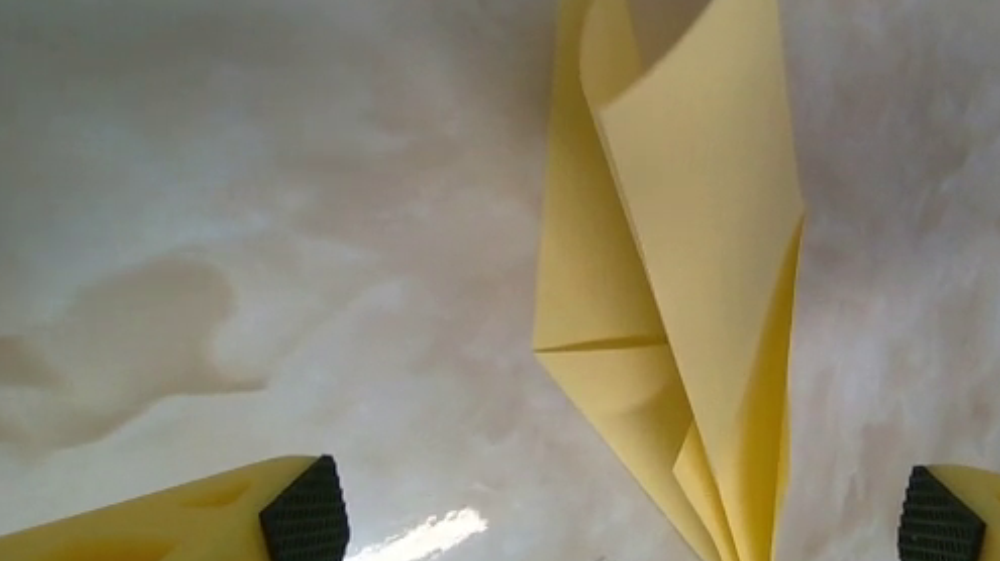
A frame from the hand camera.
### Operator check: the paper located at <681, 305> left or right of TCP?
Right!

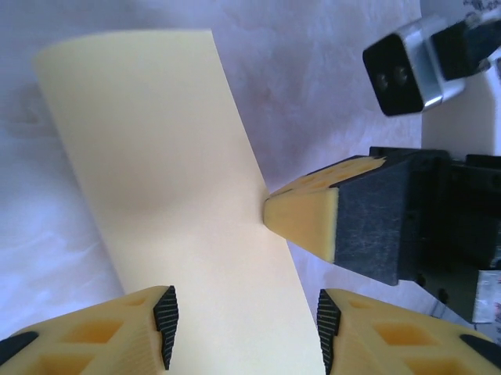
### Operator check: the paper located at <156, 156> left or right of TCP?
Left!

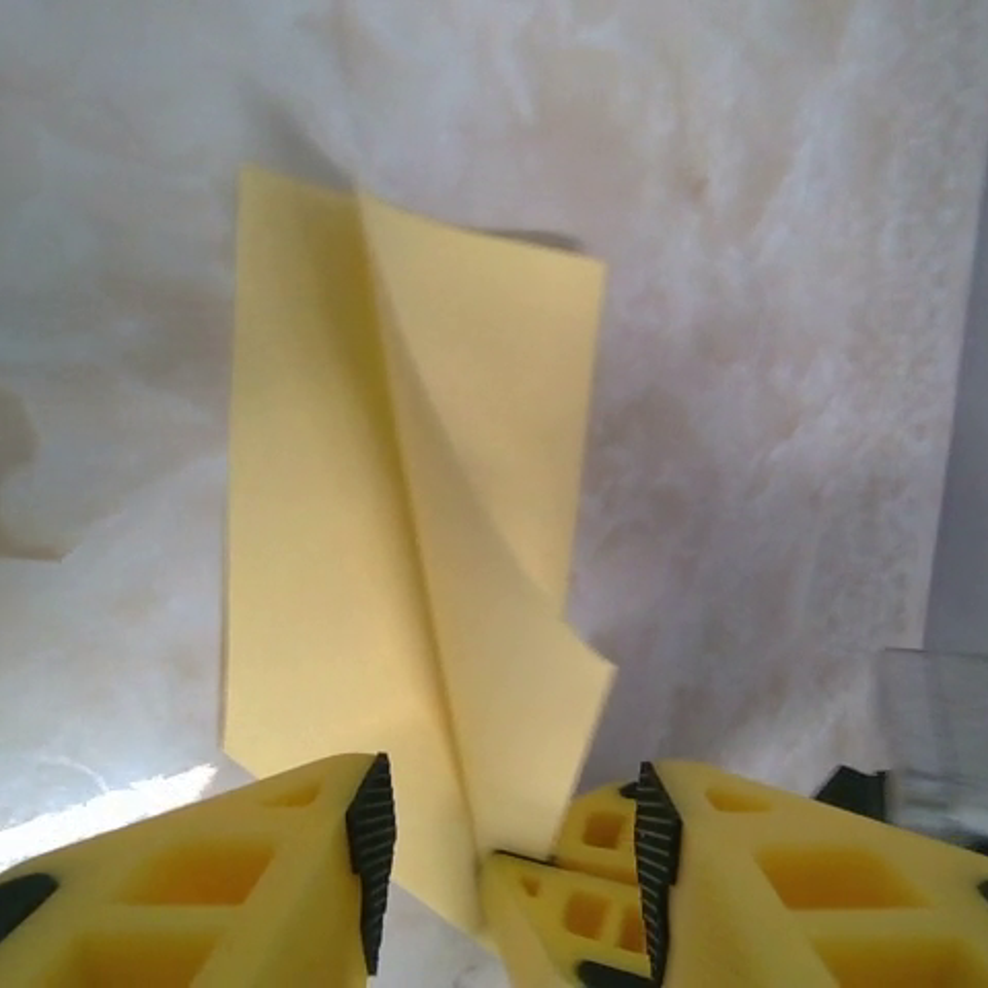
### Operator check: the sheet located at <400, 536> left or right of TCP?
Left!

